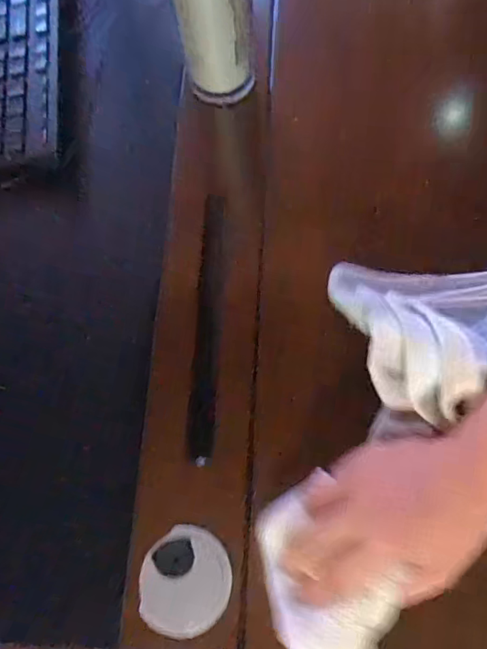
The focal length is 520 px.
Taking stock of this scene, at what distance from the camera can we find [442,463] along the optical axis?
301mm

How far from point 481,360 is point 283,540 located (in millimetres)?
171

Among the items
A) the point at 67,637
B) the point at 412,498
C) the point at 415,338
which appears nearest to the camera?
the point at 412,498

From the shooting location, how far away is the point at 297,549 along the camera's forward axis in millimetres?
321

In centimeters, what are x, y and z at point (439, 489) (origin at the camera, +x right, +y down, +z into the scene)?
(11.7, 9.9, 29.3)

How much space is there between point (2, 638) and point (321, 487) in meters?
0.238

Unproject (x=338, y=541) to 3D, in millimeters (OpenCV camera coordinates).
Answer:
(59, 133, 302)

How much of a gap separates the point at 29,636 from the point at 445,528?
288 millimetres

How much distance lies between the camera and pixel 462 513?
0.942 feet

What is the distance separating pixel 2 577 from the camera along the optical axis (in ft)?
1.223

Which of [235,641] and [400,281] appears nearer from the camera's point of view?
[235,641]

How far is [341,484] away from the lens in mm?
323

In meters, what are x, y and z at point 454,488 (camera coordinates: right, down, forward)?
(0.124, 0.098, 0.291)

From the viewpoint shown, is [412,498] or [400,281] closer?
[412,498]

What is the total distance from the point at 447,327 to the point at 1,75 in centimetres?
43.4

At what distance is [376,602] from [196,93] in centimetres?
42.8

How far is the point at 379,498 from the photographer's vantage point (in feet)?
0.982

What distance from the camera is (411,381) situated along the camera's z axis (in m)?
0.325

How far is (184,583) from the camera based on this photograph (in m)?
0.346

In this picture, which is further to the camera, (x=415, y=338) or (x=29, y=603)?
(x=29, y=603)

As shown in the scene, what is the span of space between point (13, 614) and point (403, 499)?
280 mm

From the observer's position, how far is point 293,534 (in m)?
0.326

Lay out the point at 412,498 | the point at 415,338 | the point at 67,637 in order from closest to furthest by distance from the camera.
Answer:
the point at 412,498
the point at 415,338
the point at 67,637
